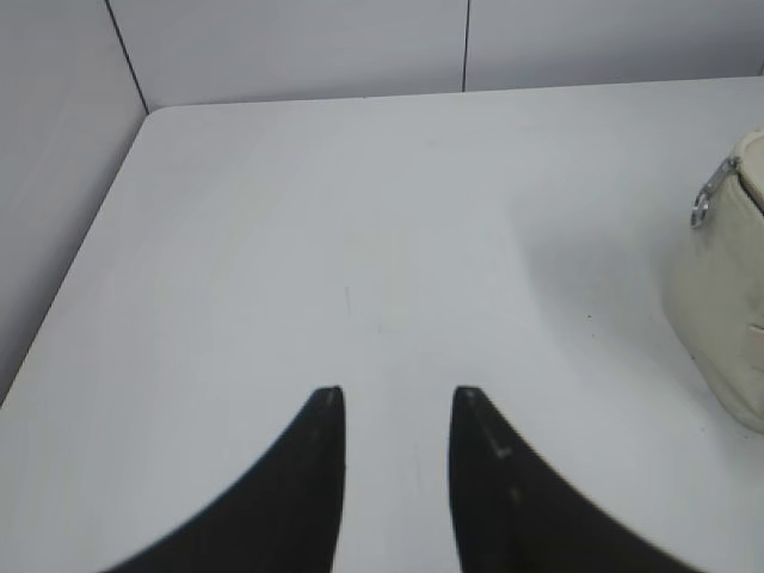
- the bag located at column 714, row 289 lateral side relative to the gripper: right
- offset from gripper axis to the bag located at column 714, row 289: right 21.3 cm / down 7.7 cm
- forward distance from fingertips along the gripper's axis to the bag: 25.9 cm
